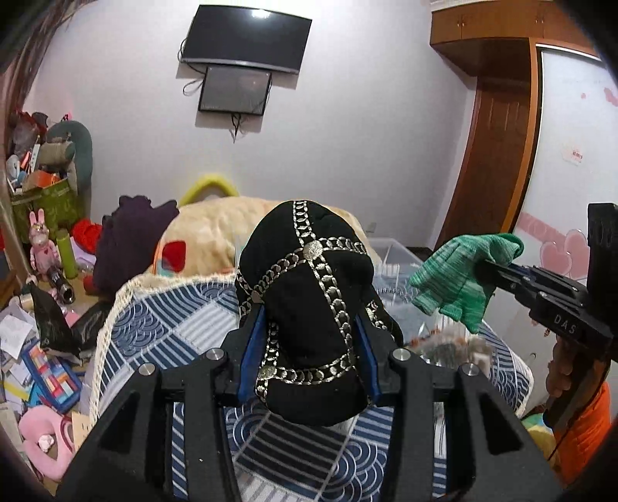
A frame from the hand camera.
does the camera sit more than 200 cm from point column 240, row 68 nope
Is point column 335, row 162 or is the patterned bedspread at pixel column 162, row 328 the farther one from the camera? point column 335, row 162
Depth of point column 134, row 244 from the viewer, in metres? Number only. 0.524
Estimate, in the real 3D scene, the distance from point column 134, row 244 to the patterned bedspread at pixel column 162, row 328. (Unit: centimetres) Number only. 43.8
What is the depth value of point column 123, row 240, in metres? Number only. 0.508
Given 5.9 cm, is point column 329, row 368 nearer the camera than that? nope
